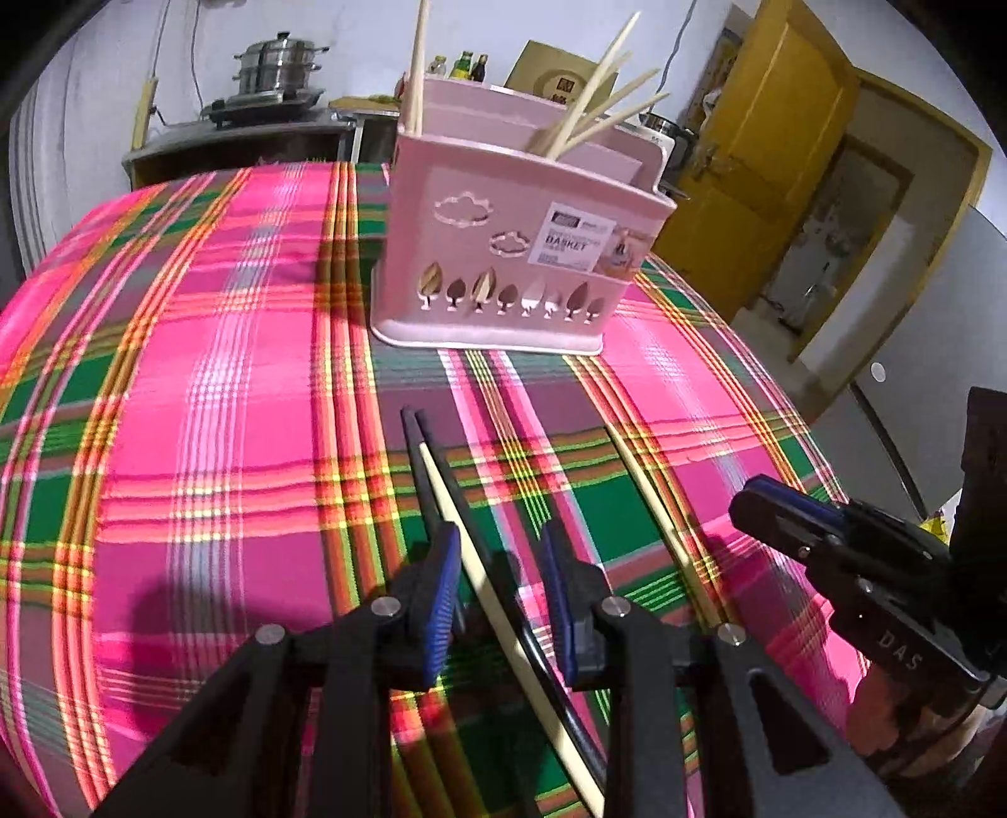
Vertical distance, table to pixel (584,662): 6.4 cm
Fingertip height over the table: 1.6 cm
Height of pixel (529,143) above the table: 10.9 cm
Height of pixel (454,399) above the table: 0.0 cm
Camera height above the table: 13.5 cm
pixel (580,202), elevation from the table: 9.3 cm
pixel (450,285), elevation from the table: 3.6 cm
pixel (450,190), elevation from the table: 8.6 cm
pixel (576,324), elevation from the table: 1.9 cm
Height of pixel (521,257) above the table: 5.7 cm
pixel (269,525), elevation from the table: 0.0 cm
